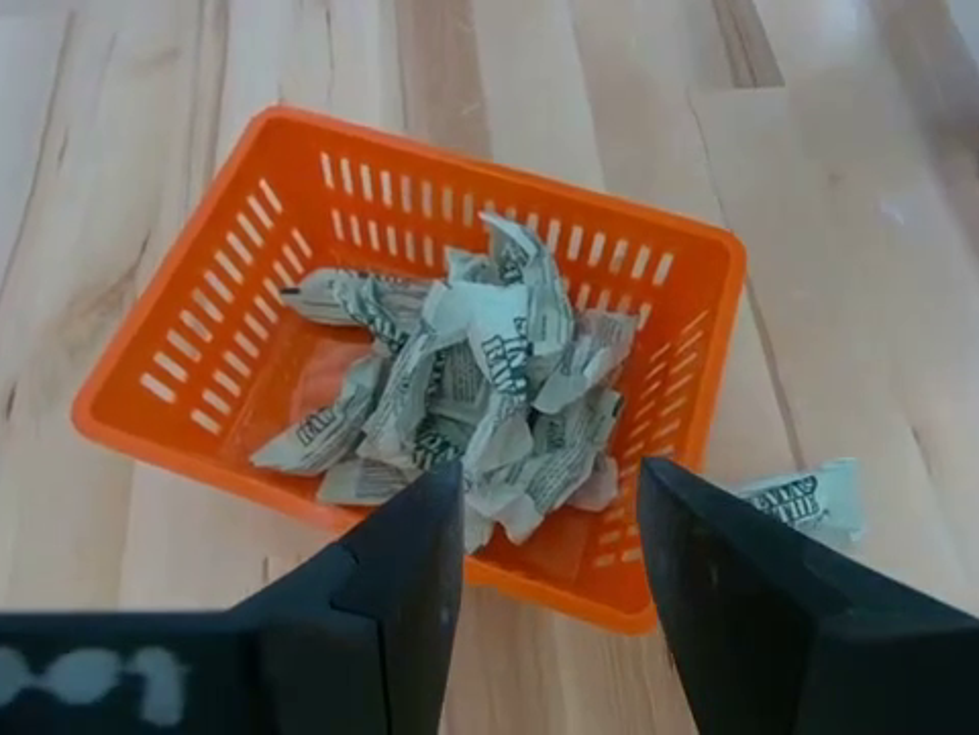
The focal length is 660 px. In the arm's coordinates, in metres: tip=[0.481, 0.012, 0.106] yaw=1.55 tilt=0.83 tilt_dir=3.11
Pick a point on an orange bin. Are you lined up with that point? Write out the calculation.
Orange bin: at (333, 194)
Going straight down, the gripper lands at: (531, 595)
Error right in the image ~ -0.066 m
Error up in the image ~ 0.124 m
Image right, in the arm's axes = (cos(yaw), sin(yaw)) = (cos(1.55), sin(1.55)) = (0.021, 1.000)
Image up, in the arm's axes = (-sin(yaw), cos(yaw)) = (-1.000, 0.021)
Move = error right * image right + error up * image up = -0.066 * (0.021, 1.000) + 0.124 * (-1.000, 0.021) = (-0.125, -0.063) m
Goal = tip + move = (0.481, 0.012) + (-0.125, -0.063) = (0.356, -0.051) m
Length of the move = sqrt((-0.125)**2 + (-0.063)**2) = 0.140 m
Lined up (within 0.02 m)? 0.140 >= 0.02, so no
